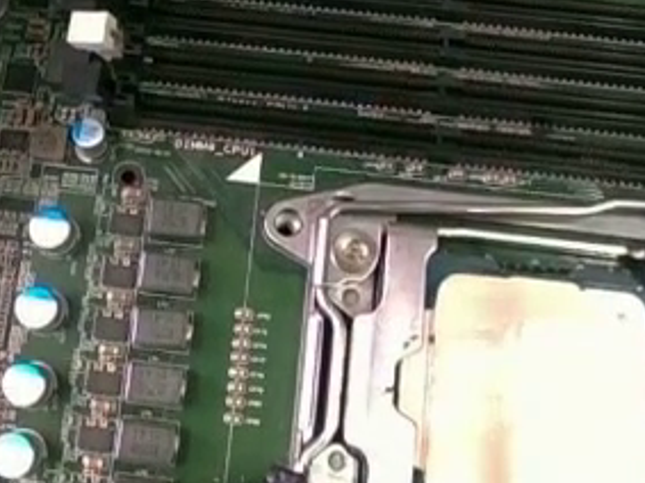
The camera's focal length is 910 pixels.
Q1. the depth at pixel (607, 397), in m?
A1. ~0.172 meters

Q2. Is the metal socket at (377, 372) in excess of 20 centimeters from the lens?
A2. Nope

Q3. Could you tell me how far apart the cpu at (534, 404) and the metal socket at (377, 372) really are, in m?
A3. ~0.028 meters

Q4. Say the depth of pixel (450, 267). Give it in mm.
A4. ~176 millimeters

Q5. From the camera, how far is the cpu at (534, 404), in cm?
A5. ~17.0 centimeters

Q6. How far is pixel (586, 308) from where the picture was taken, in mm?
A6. ~175 millimeters

